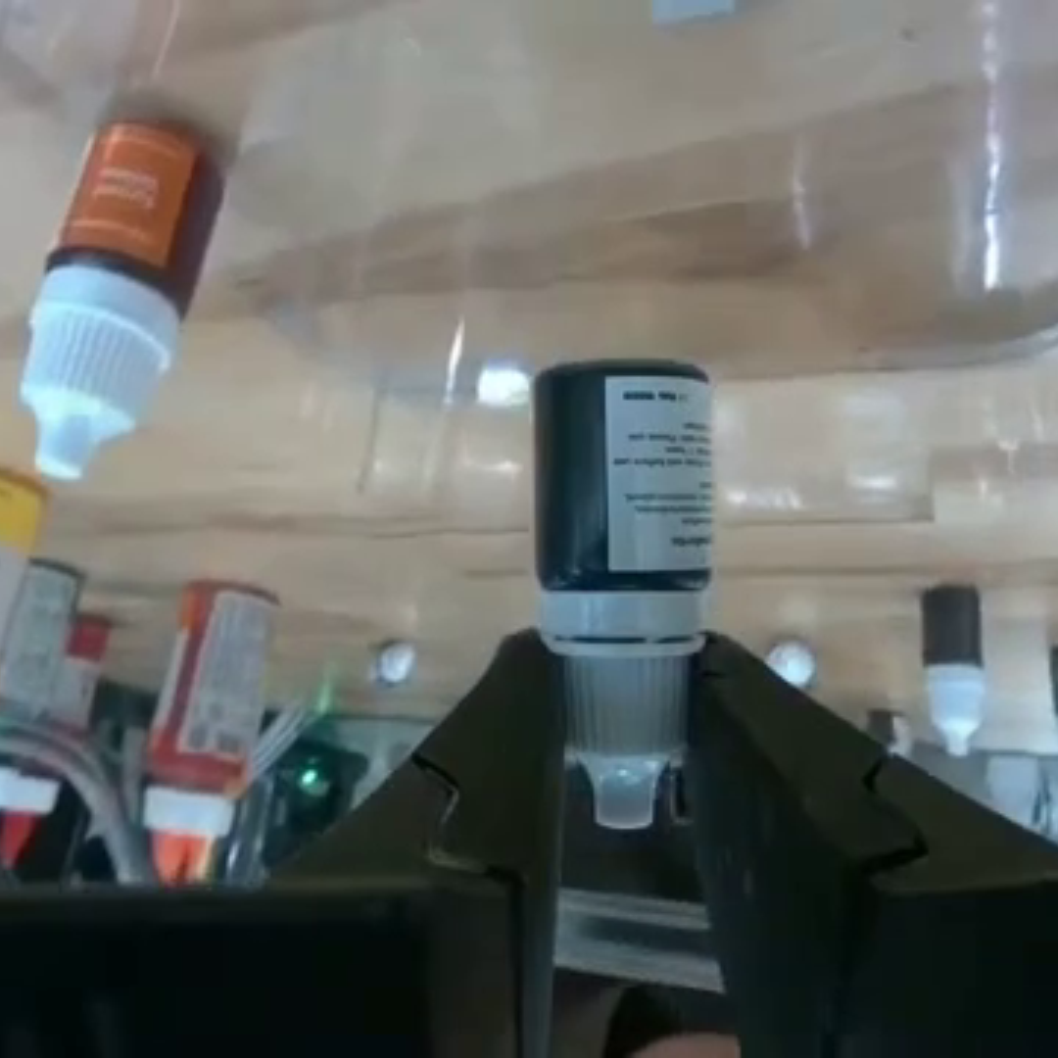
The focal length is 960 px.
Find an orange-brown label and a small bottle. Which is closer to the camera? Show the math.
Orange-brown label: at (136, 171), depth ≈ 13.0 cm
Small bottle: at (621, 409), depth ≈ 9.6 cm
Depths: 9.6 < 13.0
Closer to the camera: small bottle
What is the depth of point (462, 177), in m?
0.138
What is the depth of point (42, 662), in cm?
37.9
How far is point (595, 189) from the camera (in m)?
0.138
